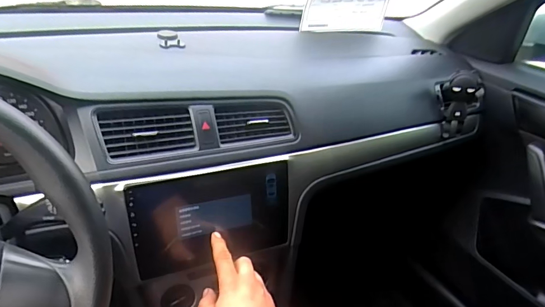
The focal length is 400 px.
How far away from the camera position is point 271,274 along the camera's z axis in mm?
698

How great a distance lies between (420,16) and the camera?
1025mm

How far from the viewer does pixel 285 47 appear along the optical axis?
795 millimetres

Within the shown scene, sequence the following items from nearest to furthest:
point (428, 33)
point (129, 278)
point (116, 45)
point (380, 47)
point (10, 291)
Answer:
point (10, 291)
point (129, 278)
point (116, 45)
point (380, 47)
point (428, 33)

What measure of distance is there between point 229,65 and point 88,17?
14.73 inches

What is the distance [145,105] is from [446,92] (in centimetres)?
60.5

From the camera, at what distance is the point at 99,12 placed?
33.43 inches

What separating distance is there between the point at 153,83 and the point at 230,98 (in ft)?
0.380

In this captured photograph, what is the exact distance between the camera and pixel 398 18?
1.082m

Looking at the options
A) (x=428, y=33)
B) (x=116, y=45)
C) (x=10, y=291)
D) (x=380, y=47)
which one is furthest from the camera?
(x=428, y=33)

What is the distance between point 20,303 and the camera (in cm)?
33.6

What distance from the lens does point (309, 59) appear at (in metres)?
0.773

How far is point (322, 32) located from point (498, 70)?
1.370 ft

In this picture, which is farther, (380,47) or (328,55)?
(380,47)

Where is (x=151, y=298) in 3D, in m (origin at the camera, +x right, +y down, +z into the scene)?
(-0.185, 0.221, 0.606)

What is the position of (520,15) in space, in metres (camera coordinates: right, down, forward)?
(0.526, -0.291, 0.842)

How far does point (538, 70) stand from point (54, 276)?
1.028 meters

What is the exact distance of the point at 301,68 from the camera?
2.392 feet

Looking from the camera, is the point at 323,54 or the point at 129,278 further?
the point at 323,54

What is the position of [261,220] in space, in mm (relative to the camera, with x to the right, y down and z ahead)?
(-18, 109, 646)

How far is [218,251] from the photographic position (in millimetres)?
555

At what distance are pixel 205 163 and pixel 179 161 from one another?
39mm

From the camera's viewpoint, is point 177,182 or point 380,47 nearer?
point 177,182
